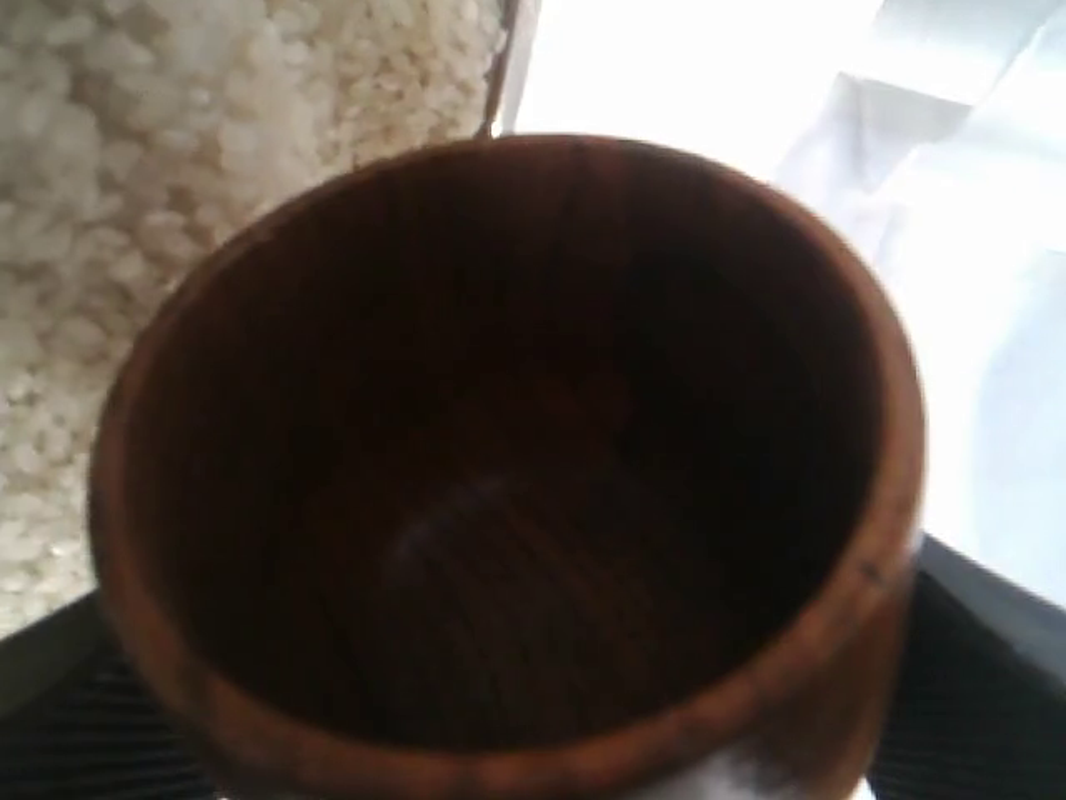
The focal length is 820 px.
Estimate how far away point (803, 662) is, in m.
0.06
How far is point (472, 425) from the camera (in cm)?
13.0
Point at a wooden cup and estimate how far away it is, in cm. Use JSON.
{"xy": [500, 465], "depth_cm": 13.1}
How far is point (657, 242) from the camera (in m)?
0.11
